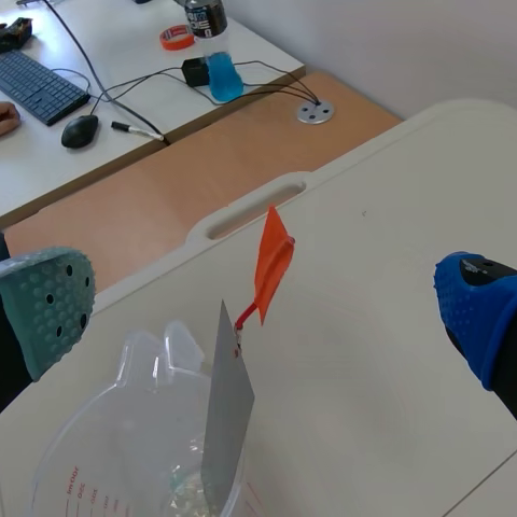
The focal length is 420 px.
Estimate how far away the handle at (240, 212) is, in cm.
39.4
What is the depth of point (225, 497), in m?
0.17
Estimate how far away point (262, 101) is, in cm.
86.4
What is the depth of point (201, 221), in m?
0.39
